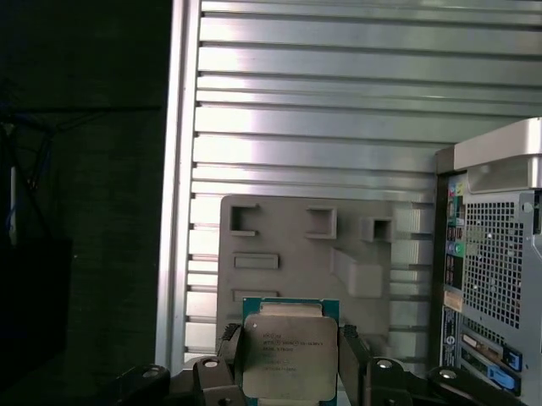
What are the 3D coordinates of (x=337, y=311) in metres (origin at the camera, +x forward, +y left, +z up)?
(0.166, -0.034, -0.052)

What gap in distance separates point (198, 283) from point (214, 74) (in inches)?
10.73

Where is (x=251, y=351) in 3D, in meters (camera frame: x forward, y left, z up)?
(0.152, 0.009, -0.066)

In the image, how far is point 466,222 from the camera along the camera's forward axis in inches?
14.53

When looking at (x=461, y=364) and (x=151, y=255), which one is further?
(x=151, y=255)

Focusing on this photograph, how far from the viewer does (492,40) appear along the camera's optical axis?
42.7 cm

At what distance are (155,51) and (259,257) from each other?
1.164m

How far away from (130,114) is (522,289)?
131.4cm

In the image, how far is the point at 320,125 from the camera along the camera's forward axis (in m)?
0.432

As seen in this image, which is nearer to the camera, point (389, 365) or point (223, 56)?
point (389, 365)

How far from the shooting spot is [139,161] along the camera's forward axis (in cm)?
127.3

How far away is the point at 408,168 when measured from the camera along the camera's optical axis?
0.430 meters

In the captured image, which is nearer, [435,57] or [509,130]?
[509,130]

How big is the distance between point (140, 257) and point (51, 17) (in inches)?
39.46

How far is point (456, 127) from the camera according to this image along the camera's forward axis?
1.406ft

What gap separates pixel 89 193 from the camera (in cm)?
127.9

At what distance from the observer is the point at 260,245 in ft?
1.393

